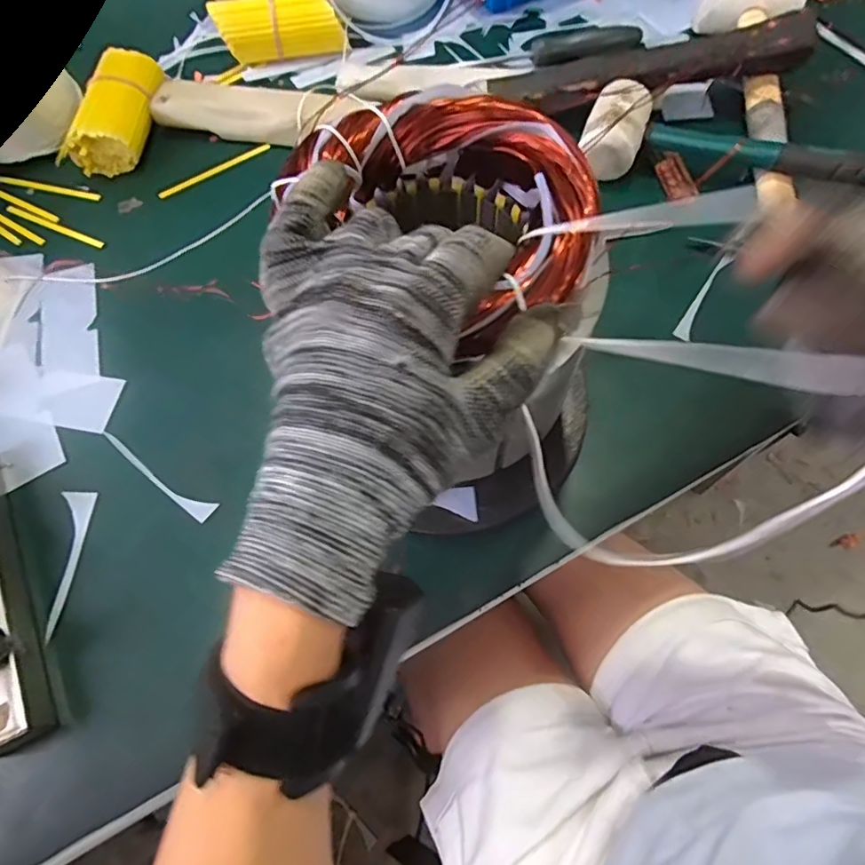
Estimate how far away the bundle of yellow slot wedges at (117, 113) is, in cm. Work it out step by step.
Edge pixels: (141, 52), (89, 177)
Real span ≈ 12.4 cm
Apparent span = √((141 - 89)² + (177 - 52)²) = 135 px
Focal length ≈ 550 px
Depth = focal length × real span / apparent span = 550 × 12.4 / 135 = 50.5 cm
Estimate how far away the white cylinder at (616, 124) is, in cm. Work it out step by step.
Edge pixels: (631, 79), (597, 181)
Real span ≈ 8.8 cm
Apparent span = √((631 - 597)² + (181 - 79)²) = 108 px
Depth = focal length × real span / apparent span = 550 × 8.8 / 108 = 44.8 cm
